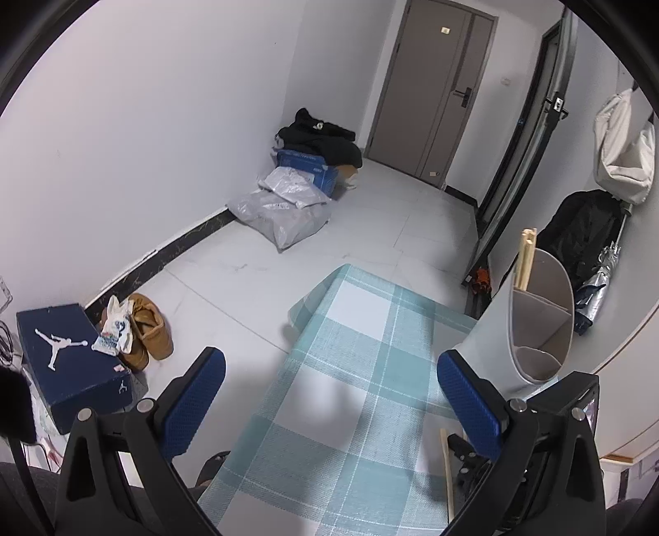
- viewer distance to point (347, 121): 1.81 m.
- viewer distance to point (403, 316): 0.34 m.
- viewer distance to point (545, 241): 0.46 m.
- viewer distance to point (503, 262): 1.03 m.
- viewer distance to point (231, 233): 1.06 m.
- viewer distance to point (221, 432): 0.51 m.
